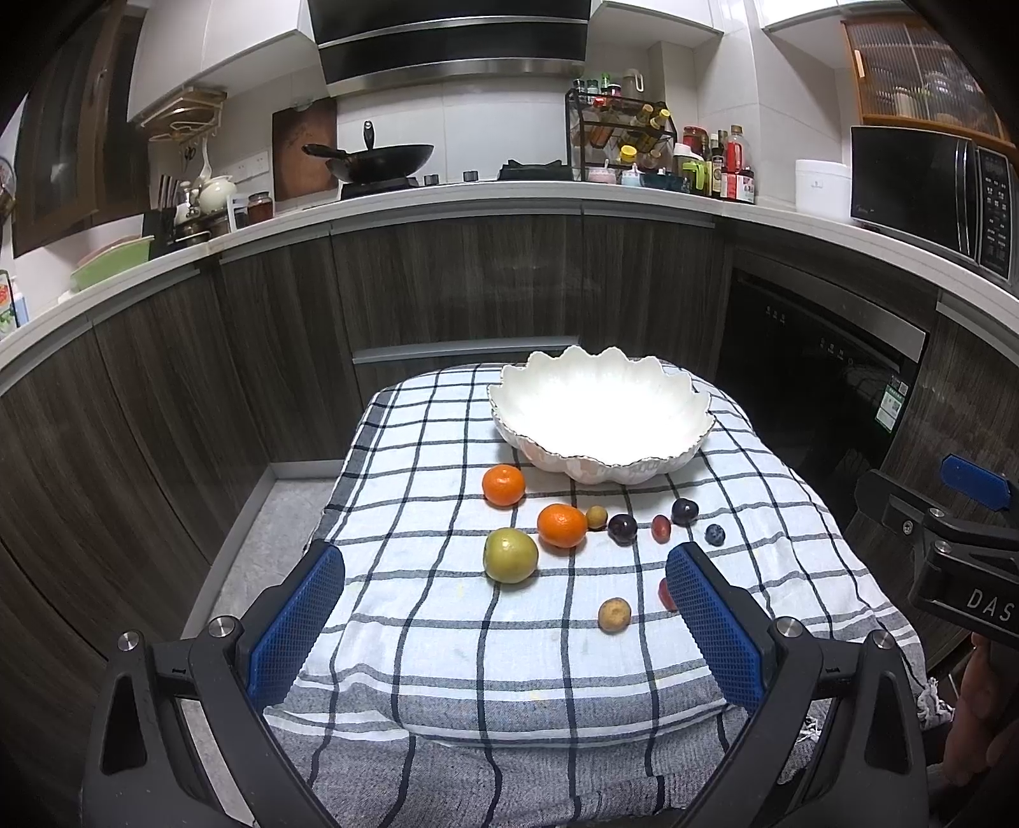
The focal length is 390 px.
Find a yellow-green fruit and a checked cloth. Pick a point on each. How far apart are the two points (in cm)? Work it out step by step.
Yellow-green fruit: at (511, 553), depth ≈ 30.1 cm
Checked cloth: at (447, 697), depth ≈ 23.1 cm
Difference across the image ≈ 10.4 cm
Depth difference = 30.1 - 23.1 = 7.0 cm
Total distance = √(difference across the image² + depth difference²) = √(10.4² + 7.0²) = 12.5 cm
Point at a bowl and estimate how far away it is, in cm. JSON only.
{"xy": [599, 418], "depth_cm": 53.4}
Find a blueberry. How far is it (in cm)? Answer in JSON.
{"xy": [684, 510], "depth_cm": 35.7}
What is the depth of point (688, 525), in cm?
36.1
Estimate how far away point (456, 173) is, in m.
1.157
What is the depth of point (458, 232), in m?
0.798
